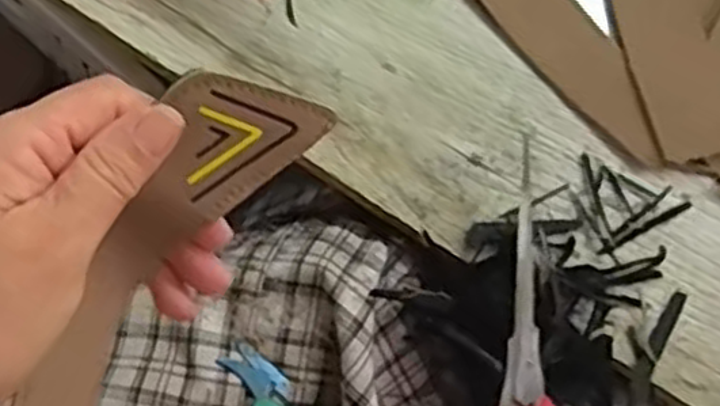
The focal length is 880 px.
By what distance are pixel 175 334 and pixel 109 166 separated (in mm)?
189

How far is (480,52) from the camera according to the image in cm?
46.4

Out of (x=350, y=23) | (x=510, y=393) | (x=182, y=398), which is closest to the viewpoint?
(x=510, y=393)

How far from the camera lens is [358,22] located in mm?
457

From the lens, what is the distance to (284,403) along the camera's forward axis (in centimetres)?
42.8

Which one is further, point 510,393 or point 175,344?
point 175,344

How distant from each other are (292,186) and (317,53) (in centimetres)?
11.6

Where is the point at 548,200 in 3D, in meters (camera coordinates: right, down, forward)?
(0.089, -0.001, 0.451)

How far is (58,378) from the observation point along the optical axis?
27.7 cm

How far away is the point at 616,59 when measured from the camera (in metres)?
0.473

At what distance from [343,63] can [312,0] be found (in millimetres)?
37

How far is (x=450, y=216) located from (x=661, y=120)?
114 millimetres

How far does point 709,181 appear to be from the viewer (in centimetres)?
47.1

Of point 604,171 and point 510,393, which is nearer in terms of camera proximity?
point 510,393

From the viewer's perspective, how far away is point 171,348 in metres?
0.426

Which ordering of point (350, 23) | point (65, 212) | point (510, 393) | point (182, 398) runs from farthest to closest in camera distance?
point (350, 23), point (182, 398), point (510, 393), point (65, 212)

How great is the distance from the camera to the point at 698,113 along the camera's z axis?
46.6 centimetres

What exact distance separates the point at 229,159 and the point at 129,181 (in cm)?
3.4

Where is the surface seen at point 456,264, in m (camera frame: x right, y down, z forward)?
(0.044, 0.029, 0.437)

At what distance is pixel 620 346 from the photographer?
17.36 inches

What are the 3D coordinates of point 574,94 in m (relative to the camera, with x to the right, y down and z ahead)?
(0.104, -0.054, 0.467)

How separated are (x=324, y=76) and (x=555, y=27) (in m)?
0.120
